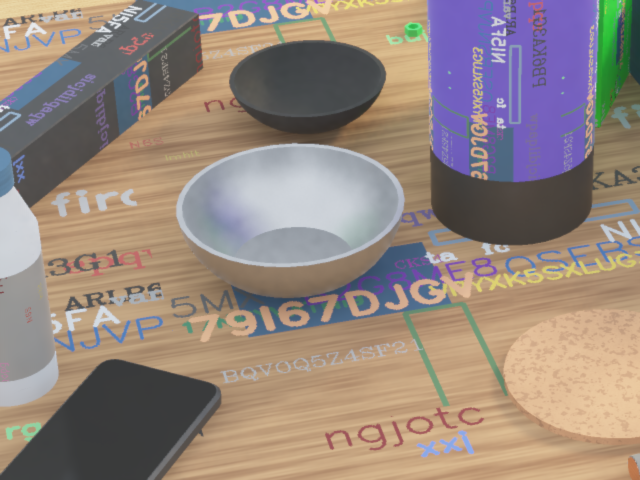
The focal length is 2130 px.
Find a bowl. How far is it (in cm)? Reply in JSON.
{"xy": [291, 218], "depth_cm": 115.0}
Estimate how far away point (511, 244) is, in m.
1.13
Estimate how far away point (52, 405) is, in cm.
103.4
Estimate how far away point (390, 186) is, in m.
1.12
